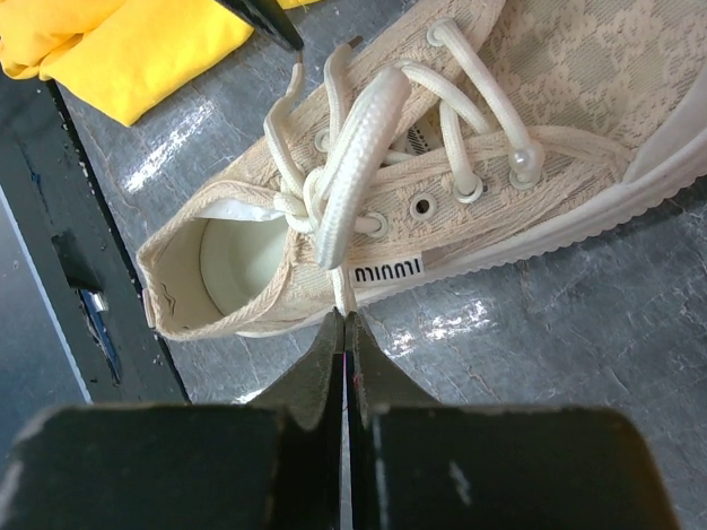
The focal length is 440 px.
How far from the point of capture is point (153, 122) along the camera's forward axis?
11.01 inches

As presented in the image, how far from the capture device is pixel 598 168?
0.123 meters

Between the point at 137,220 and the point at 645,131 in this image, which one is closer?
the point at 645,131

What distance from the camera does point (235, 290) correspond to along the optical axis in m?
0.210

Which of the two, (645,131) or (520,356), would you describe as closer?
(645,131)

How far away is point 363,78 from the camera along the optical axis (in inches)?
5.48

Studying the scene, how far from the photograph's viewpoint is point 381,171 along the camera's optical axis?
0.431 feet

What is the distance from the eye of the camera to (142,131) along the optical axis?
0.939 ft

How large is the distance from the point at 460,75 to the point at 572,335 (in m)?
0.113

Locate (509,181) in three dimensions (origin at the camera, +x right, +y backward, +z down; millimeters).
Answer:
(46, -130, -25)

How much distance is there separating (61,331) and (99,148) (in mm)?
170

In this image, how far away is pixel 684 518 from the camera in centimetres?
17.0

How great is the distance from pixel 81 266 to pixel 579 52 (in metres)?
0.358

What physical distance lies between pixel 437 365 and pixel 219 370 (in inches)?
5.98

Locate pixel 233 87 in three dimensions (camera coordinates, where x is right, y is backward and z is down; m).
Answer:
(-0.066, -0.242, -0.098)

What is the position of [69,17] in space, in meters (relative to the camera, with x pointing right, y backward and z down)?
(-0.165, -0.253, -0.143)

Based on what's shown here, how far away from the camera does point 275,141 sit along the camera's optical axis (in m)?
0.136

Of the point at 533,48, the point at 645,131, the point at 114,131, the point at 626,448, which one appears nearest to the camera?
the point at 626,448

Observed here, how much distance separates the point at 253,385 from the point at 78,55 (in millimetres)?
224

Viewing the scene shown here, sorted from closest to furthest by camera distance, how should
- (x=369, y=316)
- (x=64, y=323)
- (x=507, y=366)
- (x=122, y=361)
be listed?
(x=507, y=366) < (x=369, y=316) < (x=122, y=361) < (x=64, y=323)

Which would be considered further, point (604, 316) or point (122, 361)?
point (122, 361)

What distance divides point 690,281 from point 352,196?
13.2 cm

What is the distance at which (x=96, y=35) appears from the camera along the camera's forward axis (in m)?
0.250
